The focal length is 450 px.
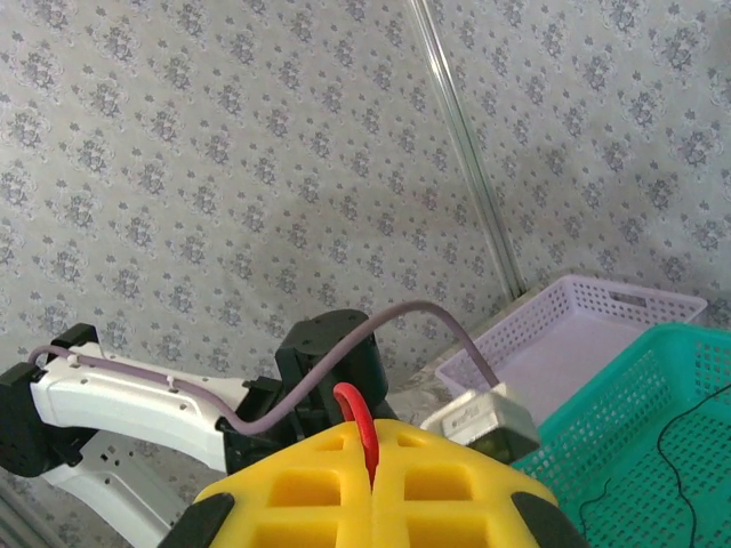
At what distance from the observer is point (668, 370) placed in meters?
0.585

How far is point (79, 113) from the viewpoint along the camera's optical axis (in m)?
0.659

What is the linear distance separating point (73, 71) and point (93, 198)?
0.604 feet

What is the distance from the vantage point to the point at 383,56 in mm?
852

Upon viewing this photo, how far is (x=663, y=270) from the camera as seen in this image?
2.362ft

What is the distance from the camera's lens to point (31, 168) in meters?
0.644

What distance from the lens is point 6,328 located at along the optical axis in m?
0.658

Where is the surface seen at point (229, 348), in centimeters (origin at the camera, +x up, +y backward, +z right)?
(-13.4, -80.4, -24.9)

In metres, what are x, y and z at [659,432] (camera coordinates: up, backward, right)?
(-0.202, -0.567, 0.376)

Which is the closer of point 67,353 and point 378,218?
point 67,353

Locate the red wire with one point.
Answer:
(362,426)

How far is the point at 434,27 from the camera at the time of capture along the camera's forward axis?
86.5 cm

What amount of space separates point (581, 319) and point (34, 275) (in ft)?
3.034

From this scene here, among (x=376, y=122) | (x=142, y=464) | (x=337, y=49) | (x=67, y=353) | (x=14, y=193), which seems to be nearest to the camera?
(x=67, y=353)

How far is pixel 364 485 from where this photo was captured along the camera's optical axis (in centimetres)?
6.6

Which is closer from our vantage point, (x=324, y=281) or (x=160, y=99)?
(x=160, y=99)

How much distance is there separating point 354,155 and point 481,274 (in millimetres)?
406

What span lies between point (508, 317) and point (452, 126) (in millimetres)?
416
